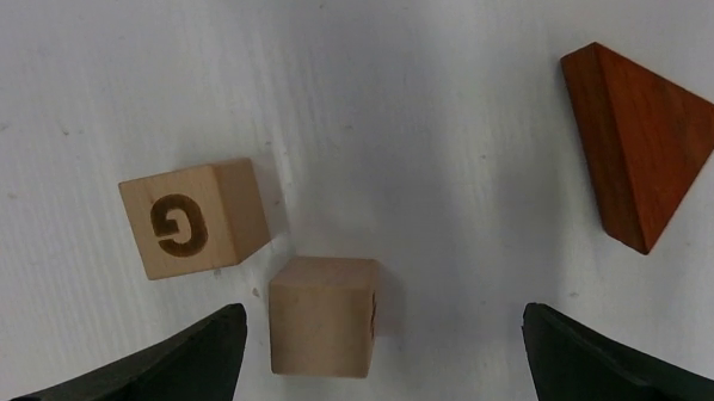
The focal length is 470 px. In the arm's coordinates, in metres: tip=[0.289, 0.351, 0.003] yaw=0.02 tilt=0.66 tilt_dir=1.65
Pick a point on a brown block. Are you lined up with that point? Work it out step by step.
Brown block: at (648, 131)
Spot straight below the gripper: (389, 288)
Gap right in the image ≈ 0.070 m
Gap up in the image ≈ 0.053 m
Image right, in the arm's axes = (cos(yaw), sin(yaw)) = (cos(0.02), sin(0.02)) = (1.000, 0.020)
Image up, in the arm's axes = (-sin(yaw), cos(yaw)) = (-0.020, 1.000)
Move = gap right × image right + gap up × image up = 0.070 × (1.000, 0.020) + 0.053 × (-0.020, 1.000) = (0.069, 0.054) m
Goal = tip + move = (0.289, 0.351) + (0.069, 0.054) = (0.358, 0.405) m
Distance to move = √(0.069² + 0.054²) = 0.088 m
Lined up (within 0.02 m)? 0.088 ≥ 0.02, so no
